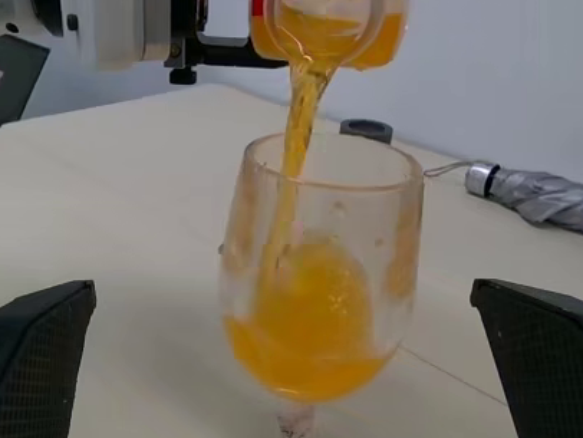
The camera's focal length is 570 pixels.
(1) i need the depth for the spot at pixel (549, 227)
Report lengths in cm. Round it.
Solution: 57cm, roughly.
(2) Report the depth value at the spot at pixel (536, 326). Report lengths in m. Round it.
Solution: The spot at pixel (536, 326) sits about 0.09m away.
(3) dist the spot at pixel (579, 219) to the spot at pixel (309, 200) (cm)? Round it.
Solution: approx 46cm
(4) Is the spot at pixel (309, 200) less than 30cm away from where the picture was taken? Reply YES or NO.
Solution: YES.
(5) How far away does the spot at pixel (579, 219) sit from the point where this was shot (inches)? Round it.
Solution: That's 22in.
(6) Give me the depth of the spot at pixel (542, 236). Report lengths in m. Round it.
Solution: 0.56m from the camera.
